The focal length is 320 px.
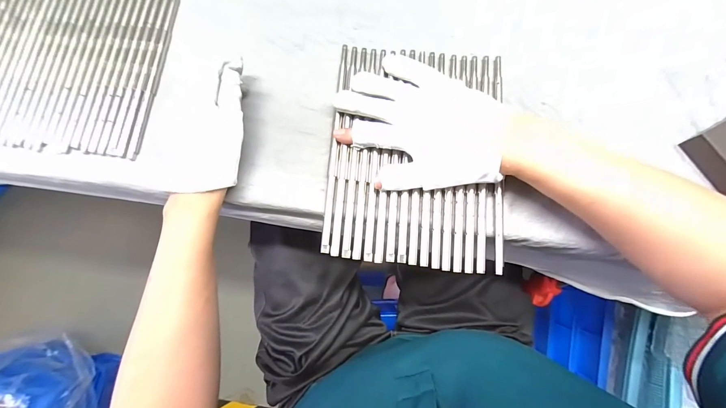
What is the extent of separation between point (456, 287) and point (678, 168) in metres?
0.276

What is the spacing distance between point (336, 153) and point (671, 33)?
35.6 centimetres

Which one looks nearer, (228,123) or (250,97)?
(228,123)

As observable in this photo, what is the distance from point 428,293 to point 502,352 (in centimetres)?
26.1

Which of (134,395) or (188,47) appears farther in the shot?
(188,47)

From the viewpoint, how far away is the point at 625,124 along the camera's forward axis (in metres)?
0.306

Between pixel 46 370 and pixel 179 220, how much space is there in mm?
877

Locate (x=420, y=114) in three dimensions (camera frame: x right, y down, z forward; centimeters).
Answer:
(5.3, -8.3, 29.5)

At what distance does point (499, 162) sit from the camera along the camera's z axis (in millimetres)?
259

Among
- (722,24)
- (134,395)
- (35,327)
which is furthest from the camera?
(35,327)

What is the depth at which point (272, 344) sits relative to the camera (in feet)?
1.378

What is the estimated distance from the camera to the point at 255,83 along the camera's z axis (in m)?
0.333

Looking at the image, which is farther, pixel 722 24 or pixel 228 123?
pixel 722 24

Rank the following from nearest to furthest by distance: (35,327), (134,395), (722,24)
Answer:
(134,395), (722,24), (35,327)

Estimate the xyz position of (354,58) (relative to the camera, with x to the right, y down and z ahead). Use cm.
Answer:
(-0.9, -15.0, 33.0)

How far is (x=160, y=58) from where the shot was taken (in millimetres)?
342

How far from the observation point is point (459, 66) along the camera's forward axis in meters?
0.322

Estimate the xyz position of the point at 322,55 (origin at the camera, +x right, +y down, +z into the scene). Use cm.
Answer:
(-4.2, -15.6, 33.6)

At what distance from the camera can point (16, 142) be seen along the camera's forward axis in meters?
0.328

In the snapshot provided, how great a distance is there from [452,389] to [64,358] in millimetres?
1098

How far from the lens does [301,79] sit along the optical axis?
33.3cm

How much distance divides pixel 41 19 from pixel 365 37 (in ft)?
1.169

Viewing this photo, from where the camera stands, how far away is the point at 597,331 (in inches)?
27.31
